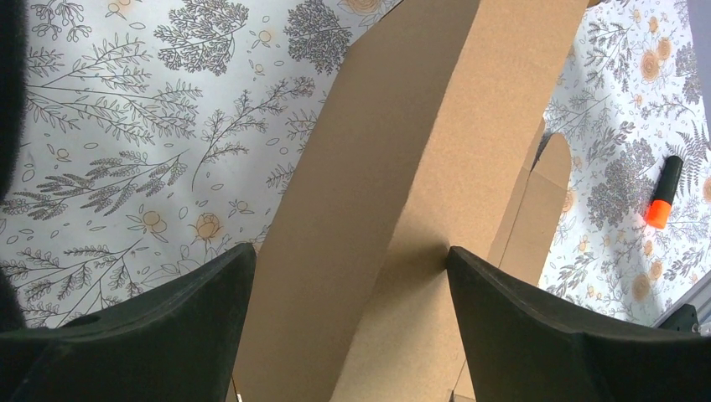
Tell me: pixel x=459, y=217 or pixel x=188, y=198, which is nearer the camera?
pixel x=459, y=217
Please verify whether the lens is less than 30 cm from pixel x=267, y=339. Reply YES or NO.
YES
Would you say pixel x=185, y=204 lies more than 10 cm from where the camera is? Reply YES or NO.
YES
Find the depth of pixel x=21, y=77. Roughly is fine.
22 cm
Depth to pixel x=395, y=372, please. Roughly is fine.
14 cm
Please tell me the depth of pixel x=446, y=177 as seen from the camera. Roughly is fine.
15 cm
